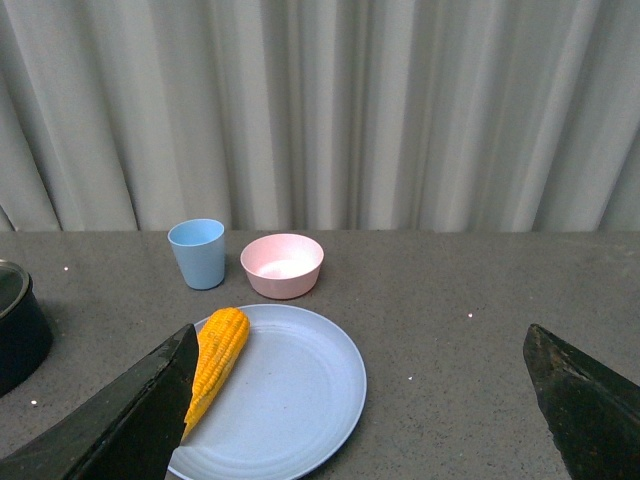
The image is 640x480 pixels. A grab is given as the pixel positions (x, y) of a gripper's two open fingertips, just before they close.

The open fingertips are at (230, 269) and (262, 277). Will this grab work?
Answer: No

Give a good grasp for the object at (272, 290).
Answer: [[295, 268], [336, 277]]

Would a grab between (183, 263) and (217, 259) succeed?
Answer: No

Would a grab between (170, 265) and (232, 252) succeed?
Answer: Yes

